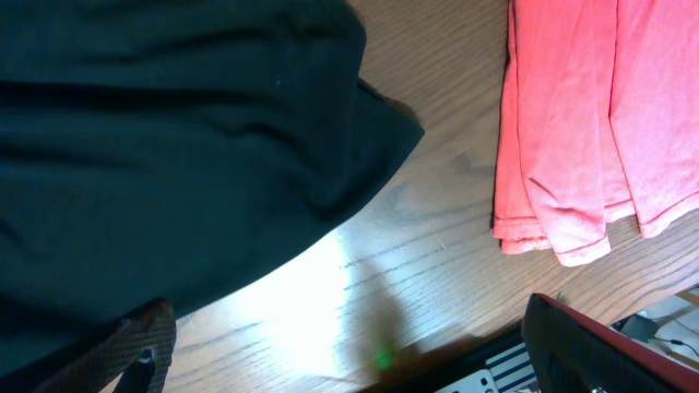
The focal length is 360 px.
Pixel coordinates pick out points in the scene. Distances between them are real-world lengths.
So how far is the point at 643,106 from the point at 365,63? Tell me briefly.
My estimate is 247mm.
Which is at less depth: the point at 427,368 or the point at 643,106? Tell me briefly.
The point at 643,106, I think.
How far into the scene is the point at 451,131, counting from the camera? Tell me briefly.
292mm from the camera.
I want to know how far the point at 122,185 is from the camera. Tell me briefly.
Around 270mm.
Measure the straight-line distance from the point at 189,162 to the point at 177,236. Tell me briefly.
It's about 64mm.
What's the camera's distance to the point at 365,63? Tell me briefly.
I'd estimate 265mm.
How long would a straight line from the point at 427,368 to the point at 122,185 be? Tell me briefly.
I'd say 338mm.
